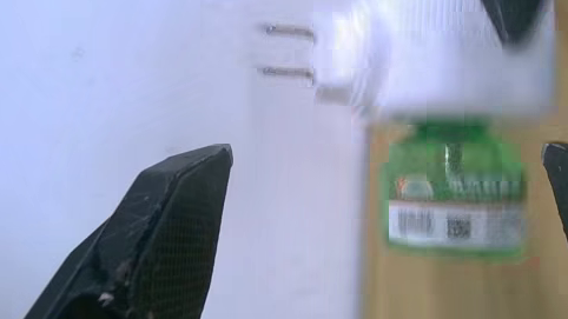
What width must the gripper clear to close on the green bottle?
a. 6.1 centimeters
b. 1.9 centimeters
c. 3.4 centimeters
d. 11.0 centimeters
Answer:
c. 3.4 centimeters
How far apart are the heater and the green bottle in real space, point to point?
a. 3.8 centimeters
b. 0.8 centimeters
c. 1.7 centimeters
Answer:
a. 3.8 centimeters
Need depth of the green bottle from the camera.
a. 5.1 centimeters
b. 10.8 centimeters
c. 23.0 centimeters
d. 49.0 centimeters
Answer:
b. 10.8 centimeters
